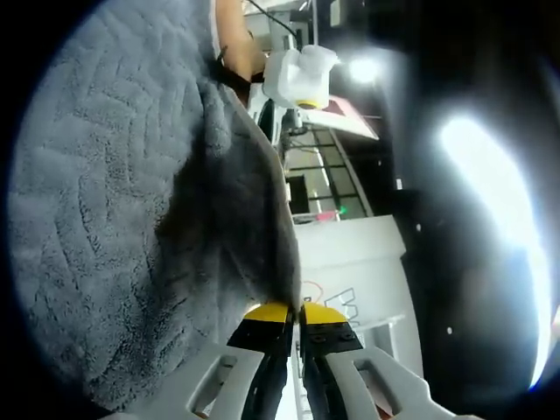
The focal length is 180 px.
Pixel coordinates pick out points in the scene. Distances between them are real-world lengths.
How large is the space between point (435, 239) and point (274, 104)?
258.1cm

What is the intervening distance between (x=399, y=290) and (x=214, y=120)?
308.9 centimetres

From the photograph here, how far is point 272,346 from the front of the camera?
65 millimetres

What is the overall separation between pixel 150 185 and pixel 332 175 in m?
4.555

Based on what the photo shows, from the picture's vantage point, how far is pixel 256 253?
12.6 cm

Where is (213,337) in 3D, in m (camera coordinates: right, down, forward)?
(-0.061, 0.094, 0.114)

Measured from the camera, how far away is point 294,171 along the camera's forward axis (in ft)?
14.869

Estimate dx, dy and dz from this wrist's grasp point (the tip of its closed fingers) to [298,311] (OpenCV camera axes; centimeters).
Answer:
(-0.6, 0.2, -2.3)

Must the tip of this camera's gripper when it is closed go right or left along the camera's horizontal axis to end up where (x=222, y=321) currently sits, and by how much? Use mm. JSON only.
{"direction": "left", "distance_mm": 69}

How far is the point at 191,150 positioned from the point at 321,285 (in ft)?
8.887

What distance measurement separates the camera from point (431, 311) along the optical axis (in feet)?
5.821

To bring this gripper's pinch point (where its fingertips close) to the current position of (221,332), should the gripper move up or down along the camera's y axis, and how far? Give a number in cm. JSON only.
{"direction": "down", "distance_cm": 4.1}

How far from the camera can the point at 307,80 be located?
0.152 meters

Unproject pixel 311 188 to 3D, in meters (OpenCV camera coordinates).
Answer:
(0.480, -0.672, 4.192)

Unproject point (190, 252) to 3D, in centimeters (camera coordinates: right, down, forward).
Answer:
(-6.9, 2.4, 11.3)

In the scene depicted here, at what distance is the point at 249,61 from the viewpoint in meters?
0.145

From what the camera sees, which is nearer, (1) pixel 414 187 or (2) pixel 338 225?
(1) pixel 414 187

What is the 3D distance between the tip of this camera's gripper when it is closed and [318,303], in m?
2.599

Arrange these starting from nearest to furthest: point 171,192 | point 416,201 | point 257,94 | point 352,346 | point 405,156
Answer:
point 352,346 < point 171,192 < point 257,94 < point 405,156 < point 416,201

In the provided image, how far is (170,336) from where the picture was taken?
75 mm

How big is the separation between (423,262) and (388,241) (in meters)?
0.686

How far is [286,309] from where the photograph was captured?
10.3cm

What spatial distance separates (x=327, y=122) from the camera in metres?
0.465

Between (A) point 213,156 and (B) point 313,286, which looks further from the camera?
(B) point 313,286

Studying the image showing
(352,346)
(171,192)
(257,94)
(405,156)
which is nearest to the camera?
(352,346)

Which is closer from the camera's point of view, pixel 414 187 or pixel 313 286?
pixel 414 187
